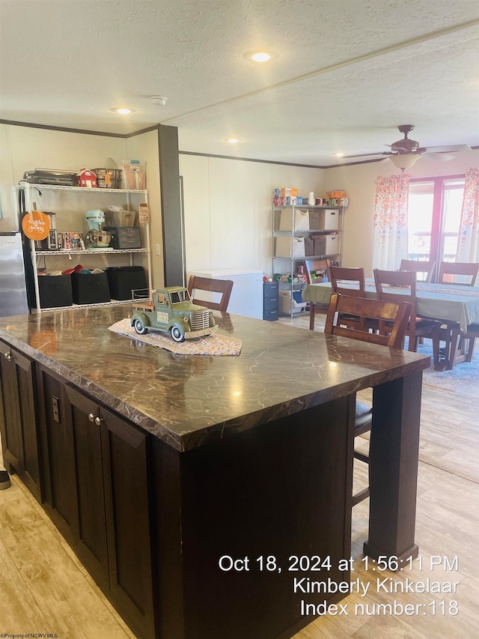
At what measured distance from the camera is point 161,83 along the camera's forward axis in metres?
3.07

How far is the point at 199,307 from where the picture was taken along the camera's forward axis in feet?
6.46

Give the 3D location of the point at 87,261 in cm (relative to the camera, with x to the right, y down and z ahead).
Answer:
(-154, -59, 466)

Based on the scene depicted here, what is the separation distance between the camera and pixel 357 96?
138 inches

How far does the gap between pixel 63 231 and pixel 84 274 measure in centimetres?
57

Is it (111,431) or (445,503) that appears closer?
(111,431)

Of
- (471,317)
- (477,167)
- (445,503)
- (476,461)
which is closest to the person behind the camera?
(445,503)

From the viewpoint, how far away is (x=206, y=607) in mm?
1245

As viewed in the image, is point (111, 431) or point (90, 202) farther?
point (90, 202)

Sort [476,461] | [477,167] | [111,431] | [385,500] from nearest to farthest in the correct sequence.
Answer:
[111,431] < [385,500] < [476,461] < [477,167]

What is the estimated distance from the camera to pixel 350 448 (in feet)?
5.25

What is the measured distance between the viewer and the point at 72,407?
1.65 metres

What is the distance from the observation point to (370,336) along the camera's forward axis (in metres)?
2.05

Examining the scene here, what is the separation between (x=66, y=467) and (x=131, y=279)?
292cm

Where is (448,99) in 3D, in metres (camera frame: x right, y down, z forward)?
(1.65, -1.73, 3.61)

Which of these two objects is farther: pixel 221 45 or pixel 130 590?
pixel 221 45

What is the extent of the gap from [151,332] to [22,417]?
2.47ft

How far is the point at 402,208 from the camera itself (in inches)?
257

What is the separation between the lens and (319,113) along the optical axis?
4004mm

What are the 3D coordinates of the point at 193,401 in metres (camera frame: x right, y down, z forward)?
(-0.13, 0.22, 1.25)

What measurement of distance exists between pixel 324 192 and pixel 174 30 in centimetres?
566

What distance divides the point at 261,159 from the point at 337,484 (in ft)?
19.0

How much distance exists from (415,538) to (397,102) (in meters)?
3.24
